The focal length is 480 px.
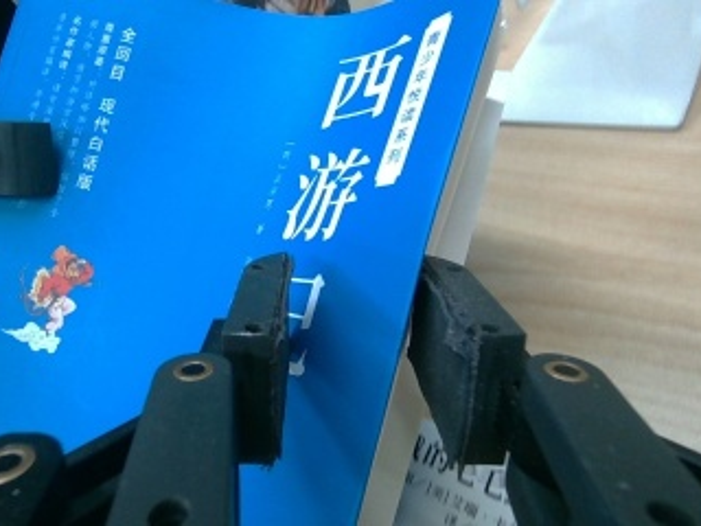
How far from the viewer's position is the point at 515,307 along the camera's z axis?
7.25 inches

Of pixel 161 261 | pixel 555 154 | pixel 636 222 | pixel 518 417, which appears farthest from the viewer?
pixel 555 154

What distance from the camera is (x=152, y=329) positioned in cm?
15.6

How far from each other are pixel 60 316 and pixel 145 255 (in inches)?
1.66

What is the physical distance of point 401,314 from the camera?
0.09 m

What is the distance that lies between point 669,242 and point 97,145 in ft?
0.69

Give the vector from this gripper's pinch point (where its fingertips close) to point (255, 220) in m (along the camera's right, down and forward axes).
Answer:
(-0.026, -0.018, 0.014)

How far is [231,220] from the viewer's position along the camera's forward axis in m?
0.14

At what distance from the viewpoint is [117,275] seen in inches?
6.41

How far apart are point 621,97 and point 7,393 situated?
28.3 cm

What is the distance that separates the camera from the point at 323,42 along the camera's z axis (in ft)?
0.44

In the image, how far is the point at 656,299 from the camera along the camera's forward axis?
0.17 metres

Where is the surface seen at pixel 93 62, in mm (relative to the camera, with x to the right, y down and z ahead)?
(-101, -79, 179)

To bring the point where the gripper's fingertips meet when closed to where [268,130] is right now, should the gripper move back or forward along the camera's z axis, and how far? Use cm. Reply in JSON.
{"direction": "forward", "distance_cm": 2.0}

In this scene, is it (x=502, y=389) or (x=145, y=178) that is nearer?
(x=502, y=389)

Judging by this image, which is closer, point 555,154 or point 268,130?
point 268,130

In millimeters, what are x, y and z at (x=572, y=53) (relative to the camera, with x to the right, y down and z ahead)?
(115, -109, 256)

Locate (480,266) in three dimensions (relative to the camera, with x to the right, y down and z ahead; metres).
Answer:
(0.053, 0.001, 0.201)

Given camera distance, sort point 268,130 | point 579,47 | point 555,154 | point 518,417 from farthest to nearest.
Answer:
point 579,47, point 555,154, point 268,130, point 518,417

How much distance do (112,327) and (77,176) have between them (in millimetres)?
59

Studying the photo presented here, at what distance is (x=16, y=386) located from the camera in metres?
0.17

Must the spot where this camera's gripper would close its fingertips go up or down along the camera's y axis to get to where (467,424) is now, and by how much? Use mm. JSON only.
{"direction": "down", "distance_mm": 17}

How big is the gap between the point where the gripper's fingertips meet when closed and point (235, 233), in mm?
41

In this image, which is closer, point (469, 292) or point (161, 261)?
point (469, 292)

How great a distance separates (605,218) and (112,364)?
0.629 feet

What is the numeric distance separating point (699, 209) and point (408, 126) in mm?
142

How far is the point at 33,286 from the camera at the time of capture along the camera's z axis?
17.0cm
